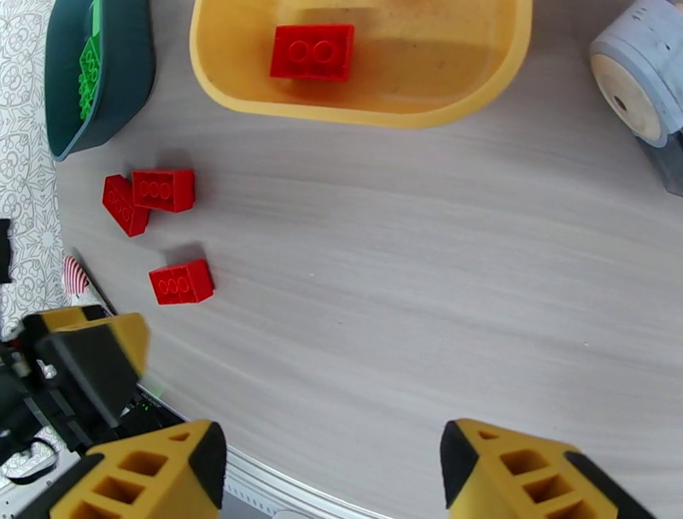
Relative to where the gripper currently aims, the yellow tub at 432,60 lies 0.046 m to the right and 0.106 m up.
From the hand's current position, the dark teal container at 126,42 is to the left.
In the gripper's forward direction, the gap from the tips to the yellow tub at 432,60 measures 0.131 m.
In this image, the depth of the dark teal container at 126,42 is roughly 0.208 m.
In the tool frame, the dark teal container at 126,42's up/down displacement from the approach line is 0.152 m up.
